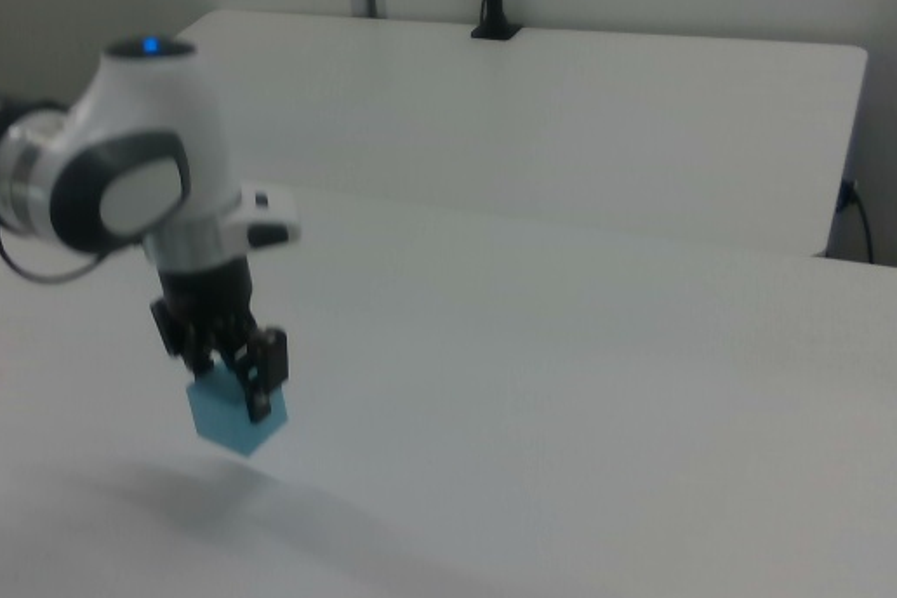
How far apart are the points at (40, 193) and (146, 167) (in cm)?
7.3
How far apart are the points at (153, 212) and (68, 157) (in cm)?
7.2
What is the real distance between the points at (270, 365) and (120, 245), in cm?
19.4
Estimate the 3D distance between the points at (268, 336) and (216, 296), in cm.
5.8
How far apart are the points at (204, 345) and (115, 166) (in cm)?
25.0
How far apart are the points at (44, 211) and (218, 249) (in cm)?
15.6
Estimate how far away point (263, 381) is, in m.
0.889
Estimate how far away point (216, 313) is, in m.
0.861
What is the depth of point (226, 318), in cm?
87.8
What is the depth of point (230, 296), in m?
0.860
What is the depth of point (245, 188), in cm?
85.8
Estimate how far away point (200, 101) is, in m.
0.770
